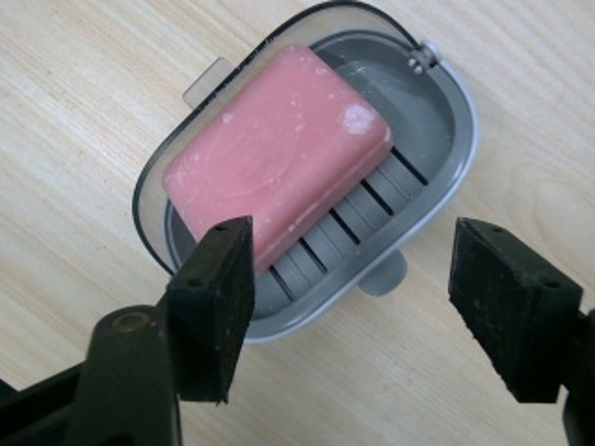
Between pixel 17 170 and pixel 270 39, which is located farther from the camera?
pixel 17 170

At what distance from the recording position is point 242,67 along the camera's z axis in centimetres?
19.2

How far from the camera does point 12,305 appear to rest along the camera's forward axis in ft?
0.738

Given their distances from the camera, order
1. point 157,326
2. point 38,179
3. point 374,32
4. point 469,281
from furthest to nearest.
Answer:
point 38,179 > point 374,32 > point 469,281 > point 157,326

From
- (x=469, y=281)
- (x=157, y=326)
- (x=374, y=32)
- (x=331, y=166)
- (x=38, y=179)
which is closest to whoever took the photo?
(x=157, y=326)

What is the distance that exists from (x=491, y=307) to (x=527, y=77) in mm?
147

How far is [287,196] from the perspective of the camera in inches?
6.21

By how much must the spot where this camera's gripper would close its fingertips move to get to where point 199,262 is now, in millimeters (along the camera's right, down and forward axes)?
(-34, 1, -31)

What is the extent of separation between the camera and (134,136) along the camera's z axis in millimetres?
203

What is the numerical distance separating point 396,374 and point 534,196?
114 mm

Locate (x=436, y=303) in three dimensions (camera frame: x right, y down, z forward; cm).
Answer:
(7.0, 4.1, 20.1)

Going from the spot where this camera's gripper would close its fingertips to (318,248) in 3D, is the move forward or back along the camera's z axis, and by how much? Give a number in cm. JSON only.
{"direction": "forward", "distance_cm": 5.9}

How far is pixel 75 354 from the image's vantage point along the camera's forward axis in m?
0.226

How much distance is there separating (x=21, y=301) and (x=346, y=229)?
0.596ft

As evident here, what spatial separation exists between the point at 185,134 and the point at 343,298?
0.113m

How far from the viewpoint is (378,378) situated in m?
0.210

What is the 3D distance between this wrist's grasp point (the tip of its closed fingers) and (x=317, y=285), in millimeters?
59

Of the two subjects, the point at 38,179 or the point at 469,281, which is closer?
the point at 469,281

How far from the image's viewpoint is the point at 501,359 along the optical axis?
0.079 m

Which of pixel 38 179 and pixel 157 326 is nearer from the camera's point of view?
pixel 157 326

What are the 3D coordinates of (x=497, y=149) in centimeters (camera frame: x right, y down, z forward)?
(9.6, -3.5, 18.8)

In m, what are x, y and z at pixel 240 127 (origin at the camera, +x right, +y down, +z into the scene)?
(-0.022, -0.038, 0.164)

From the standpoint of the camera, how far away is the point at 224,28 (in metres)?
0.192

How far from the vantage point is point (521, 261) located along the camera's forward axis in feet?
0.251

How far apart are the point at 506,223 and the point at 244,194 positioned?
0.419ft

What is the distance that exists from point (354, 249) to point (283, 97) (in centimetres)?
6.7

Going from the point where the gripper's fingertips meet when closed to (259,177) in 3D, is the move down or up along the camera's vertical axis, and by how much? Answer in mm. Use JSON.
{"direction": "up", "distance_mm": 25}
